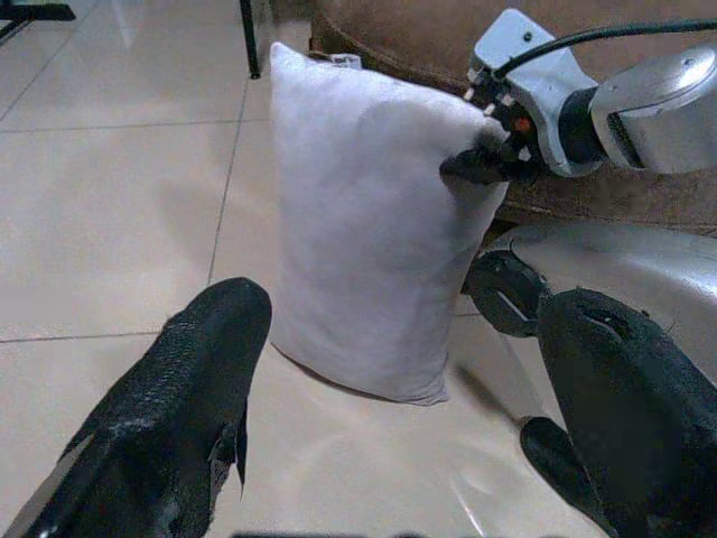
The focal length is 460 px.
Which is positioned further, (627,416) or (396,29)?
(396,29)

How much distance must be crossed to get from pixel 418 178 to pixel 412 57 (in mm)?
139

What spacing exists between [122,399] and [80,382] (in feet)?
2.292

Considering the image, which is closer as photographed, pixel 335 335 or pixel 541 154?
pixel 541 154

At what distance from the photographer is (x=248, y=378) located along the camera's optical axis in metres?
0.088

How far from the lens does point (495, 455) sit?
1.967 ft

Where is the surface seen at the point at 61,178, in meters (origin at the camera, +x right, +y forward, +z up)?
(-0.595, 0.897, 0.177)

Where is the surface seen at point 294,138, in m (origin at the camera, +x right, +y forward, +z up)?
(-0.069, 0.449, 0.127)

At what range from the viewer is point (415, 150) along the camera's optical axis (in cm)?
41.3

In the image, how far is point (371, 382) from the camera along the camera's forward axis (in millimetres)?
615

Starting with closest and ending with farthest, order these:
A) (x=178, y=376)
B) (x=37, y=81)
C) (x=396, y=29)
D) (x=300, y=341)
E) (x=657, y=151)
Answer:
(x=178, y=376) < (x=657, y=151) < (x=396, y=29) < (x=300, y=341) < (x=37, y=81)

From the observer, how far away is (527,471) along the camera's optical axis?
591mm

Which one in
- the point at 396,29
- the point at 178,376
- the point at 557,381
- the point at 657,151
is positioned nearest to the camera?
the point at 178,376

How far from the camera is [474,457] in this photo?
1.954 feet

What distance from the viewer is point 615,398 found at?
7.4cm

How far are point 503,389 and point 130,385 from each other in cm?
65.5

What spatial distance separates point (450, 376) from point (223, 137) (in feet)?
2.231

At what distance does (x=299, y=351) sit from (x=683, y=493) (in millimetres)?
601

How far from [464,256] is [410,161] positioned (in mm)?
123

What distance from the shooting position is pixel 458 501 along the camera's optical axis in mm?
563

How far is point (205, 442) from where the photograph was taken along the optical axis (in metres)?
0.070

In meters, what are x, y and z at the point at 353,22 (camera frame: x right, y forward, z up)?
(-0.012, 0.510, 0.273)

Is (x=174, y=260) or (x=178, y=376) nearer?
(x=178, y=376)
